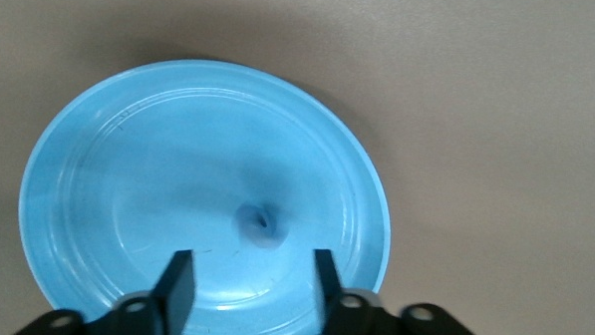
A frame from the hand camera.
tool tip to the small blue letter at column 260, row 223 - 5.9cm
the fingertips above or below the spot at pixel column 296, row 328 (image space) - above
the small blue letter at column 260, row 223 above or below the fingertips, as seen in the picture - above
